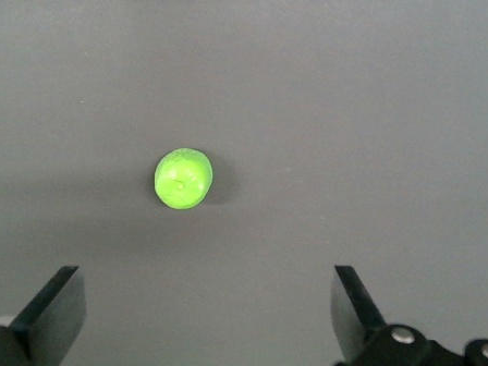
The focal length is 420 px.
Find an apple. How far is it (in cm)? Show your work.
Position in the image: (183, 179)
Edges: (183, 148), (183, 209)
Span in pixels = 209 − 148 = 61 px
Real span ≈ 7.7 cm
Distance from the camera = focal length × real span / span in pixels = 420 × 7.7 / 61 = 53.0 cm
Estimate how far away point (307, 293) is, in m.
0.61
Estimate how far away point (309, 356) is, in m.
0.63
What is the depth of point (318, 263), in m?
0.60
